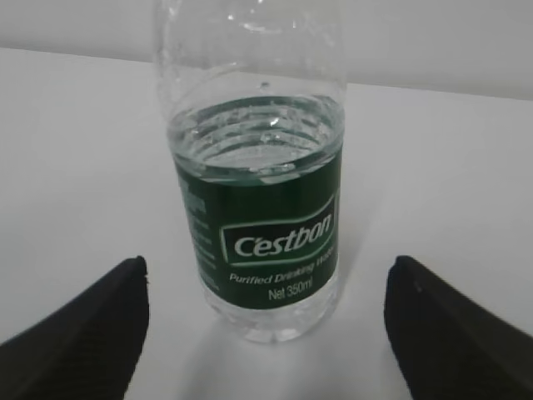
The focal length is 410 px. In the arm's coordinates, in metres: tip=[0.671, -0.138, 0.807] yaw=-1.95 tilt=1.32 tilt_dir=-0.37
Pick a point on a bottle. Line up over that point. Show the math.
Bottle: at (257, 209)
Going straight down, the gripper lands at: (270, 362)
Error right in the picture ≈ -0.001 m
Error up in the picture ≈ 0.011 m
Picture right, in the arm's axes = (cos(yaw), sin(yaw)) = (cos(-1.95), sin(-1.95)) = (-0.370, -0.929)
Picture up, in the arm's axes = (-sin(yaw), cos(yaw)) = (0.929, -0.370)
Move = error right × picture right + error up × picture up = -0.001 × (-0.370, -0.929) + 0.011 × (0.929, -0.370) = (0.011, -0.003) m
New position = tip + move = (0.671, -0.138) + (0.011, -0.003) = (0.682, -0.141) m
Distance to move = √(0.011² + (-0.003)²) = 0.011 m
Already lined up (within 0.02 m)? 0.011 < 0.02, so yes
